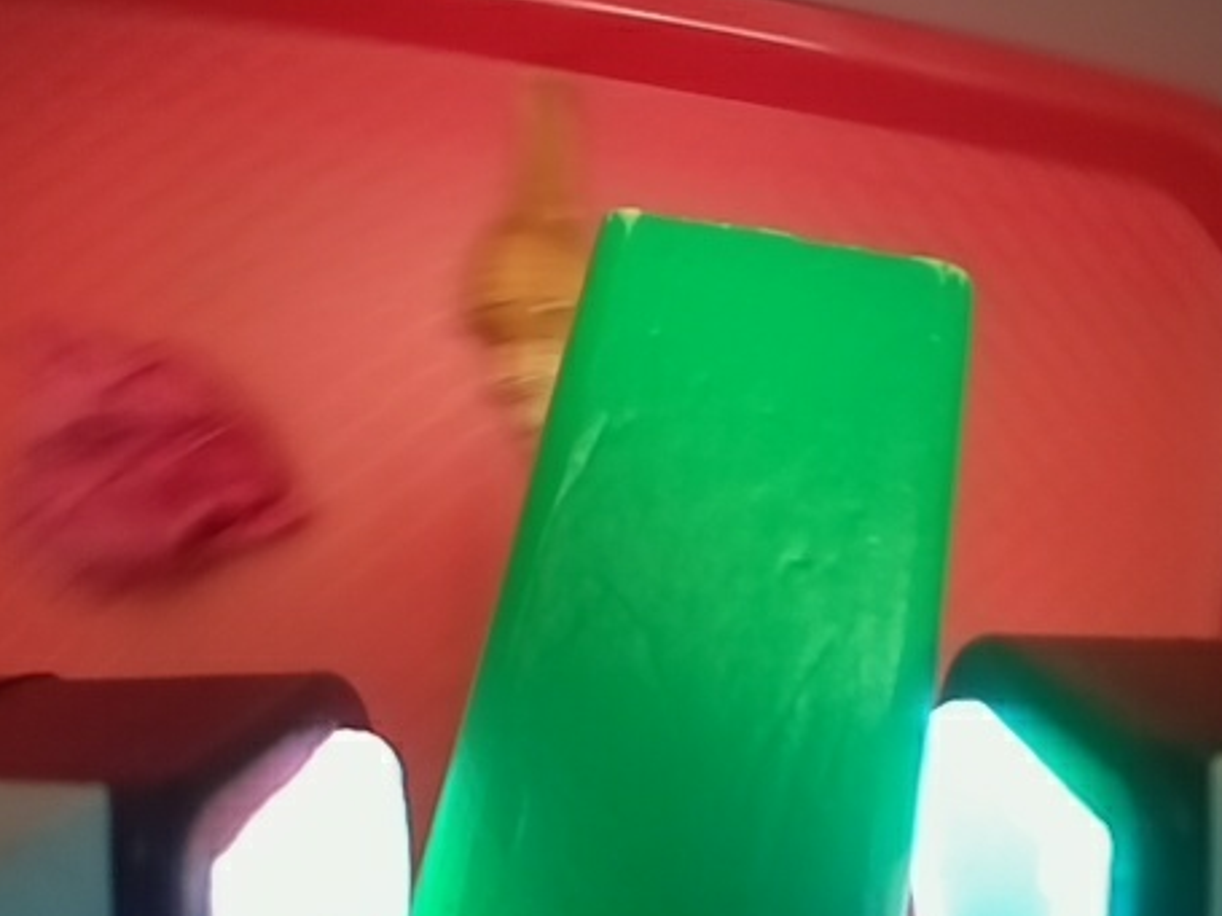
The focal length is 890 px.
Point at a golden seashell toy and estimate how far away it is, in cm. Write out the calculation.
Position in the image: (533, 256)
Edges: (493, 391), (577, 96)
Size in pixels = √((577 − 493)² + (391 − 96)²) = 307 px
Physical size ≈ 6.9 cm
Distance from the camera = focal length × physical size ÷ size in pixels = 890 × 6.9 ÷ 307 = 20.0 cm
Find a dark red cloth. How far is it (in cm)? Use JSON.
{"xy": [151, 476], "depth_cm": 16.2}
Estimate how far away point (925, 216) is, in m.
0.210
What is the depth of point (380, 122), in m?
0.193
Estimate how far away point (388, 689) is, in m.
0.190
